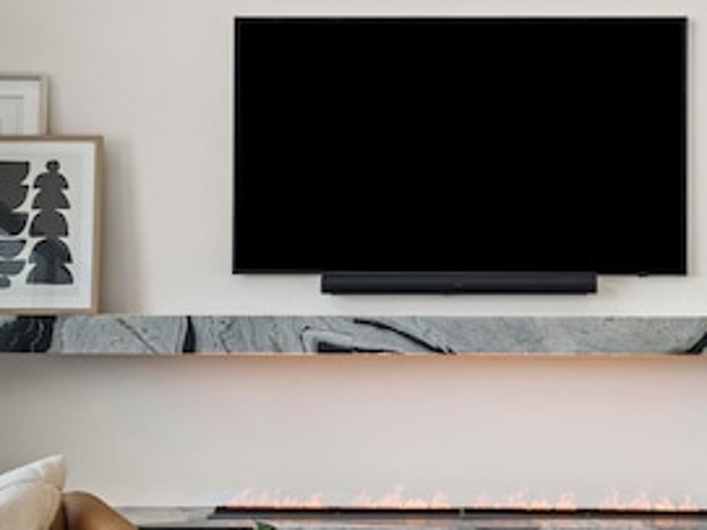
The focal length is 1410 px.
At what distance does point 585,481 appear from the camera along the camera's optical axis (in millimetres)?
5215

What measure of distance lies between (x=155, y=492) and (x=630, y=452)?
5.87ft

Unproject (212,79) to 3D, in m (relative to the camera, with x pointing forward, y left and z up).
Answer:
(5.40, 0.53, 0.70)

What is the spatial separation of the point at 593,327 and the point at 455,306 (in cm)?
56

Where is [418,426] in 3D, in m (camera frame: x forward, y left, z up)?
(5.29, -0.25, -0.61)

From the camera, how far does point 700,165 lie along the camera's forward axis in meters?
5.22

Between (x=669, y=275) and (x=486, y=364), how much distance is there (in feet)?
2.49

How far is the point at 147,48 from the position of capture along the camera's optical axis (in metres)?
5.42

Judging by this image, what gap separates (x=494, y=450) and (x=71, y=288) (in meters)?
1.69

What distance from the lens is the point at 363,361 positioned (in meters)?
5.34

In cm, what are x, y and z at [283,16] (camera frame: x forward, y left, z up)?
(536, 26, 93)

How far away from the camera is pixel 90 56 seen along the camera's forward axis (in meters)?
5.44

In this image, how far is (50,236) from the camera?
538cm

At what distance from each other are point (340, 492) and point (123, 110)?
1651 mm

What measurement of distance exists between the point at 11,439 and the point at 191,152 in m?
1.28

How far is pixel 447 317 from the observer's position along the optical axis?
5.08 meters

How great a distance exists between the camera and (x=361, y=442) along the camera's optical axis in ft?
17.4

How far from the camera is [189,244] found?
5398 mm
